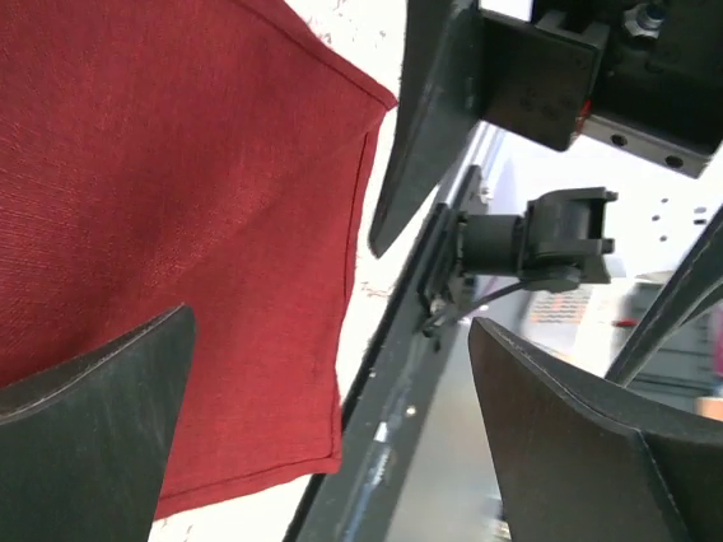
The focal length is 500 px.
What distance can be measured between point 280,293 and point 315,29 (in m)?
0.156

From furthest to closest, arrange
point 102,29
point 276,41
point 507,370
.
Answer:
point 276,41
point 102,29
point 507,370

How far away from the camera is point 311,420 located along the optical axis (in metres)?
0.307

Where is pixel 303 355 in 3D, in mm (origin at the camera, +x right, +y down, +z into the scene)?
(-35, 50, 297)

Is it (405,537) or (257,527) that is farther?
(405,537)

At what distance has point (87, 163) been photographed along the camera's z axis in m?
0.172

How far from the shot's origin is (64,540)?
3.33 inches

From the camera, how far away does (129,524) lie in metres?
0.109

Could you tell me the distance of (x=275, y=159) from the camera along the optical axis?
0.854 ft

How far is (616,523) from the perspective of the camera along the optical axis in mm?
69

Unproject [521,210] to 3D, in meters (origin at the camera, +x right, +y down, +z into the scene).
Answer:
(0.254, -0.096, 0.797)

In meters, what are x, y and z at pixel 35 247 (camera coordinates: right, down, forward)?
(-0.106, -0.008, 0.158)

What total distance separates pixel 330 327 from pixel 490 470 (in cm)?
51.2

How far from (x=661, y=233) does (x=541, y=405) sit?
26.23 inches

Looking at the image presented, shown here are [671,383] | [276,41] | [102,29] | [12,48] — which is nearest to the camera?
[12,48]

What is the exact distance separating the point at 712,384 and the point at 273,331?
269.0cm

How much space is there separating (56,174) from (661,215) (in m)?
0.693

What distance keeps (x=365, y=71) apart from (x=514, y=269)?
0.789 feet

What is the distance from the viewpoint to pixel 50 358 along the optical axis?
16.3 centimetres

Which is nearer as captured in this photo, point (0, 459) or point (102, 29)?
point (0, 459)

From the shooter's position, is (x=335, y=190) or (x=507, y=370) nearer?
(x=507, y=370)

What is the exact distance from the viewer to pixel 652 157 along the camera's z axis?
181 millimetres

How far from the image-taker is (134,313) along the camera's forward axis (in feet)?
0.630
